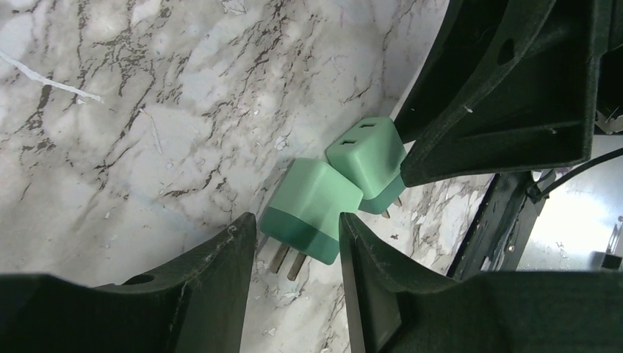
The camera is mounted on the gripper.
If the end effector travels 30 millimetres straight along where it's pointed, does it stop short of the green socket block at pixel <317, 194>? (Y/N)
N.
